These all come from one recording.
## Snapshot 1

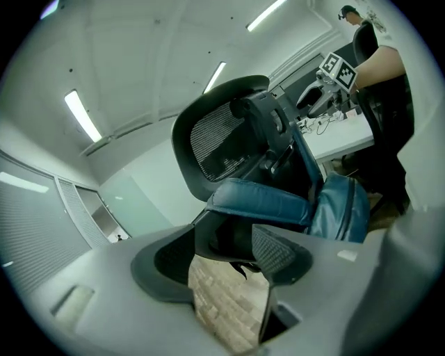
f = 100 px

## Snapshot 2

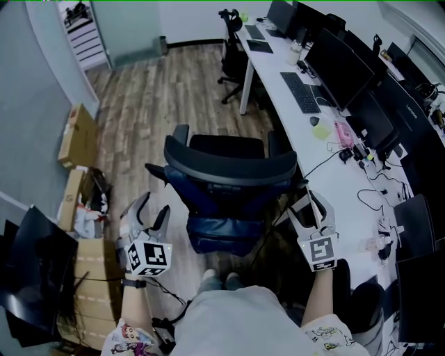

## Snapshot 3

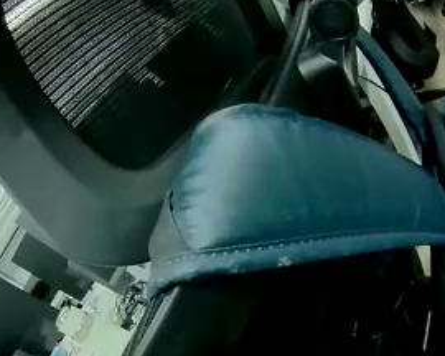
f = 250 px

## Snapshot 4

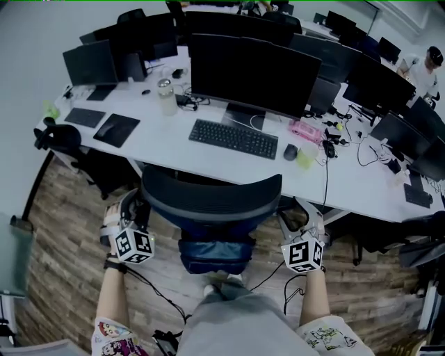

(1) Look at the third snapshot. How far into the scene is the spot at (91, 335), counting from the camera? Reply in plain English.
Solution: About 0.46 metres.
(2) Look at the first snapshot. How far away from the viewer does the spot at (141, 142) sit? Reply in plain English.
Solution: The camera is 2.36 metres from the spot at (141, 142).
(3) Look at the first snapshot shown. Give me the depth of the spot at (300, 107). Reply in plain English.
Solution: About 0.26 metres.
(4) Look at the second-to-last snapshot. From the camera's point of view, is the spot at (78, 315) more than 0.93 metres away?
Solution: No.
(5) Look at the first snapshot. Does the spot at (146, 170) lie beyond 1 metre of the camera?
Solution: Yes.
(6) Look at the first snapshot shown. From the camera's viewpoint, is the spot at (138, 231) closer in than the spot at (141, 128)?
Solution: Yes.
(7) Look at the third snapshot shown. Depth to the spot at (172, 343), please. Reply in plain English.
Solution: The depth is 0.08 metres.
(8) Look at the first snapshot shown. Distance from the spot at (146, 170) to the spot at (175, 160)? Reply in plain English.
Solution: Around 0.81 metres.
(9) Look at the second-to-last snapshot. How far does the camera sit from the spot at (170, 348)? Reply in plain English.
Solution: 0.08 metres, roughly.
